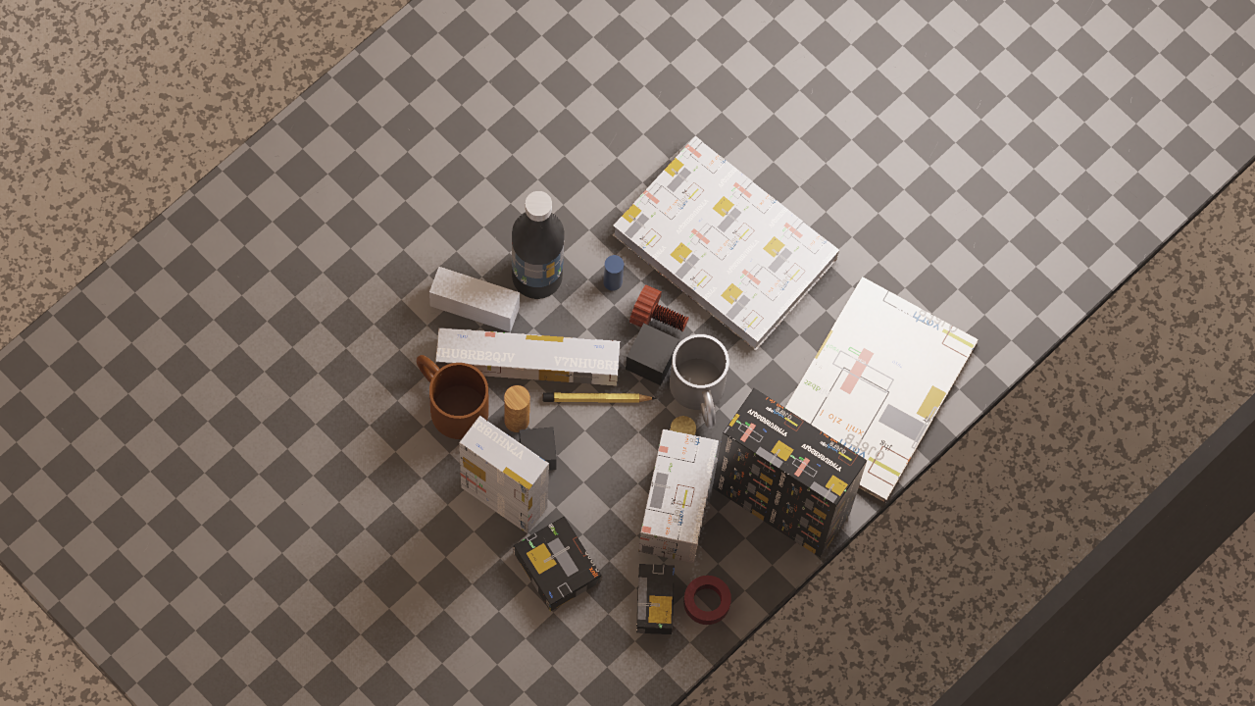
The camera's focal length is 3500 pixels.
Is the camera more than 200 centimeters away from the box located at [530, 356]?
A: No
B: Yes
B
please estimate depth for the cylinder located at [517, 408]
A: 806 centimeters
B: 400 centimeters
B
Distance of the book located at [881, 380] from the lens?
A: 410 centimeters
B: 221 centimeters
A
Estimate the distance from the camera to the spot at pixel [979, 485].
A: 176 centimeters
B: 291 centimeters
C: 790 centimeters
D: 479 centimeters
D
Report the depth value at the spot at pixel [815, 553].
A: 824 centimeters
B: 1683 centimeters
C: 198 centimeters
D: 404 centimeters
D
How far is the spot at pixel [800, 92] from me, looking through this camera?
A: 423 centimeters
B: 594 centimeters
A
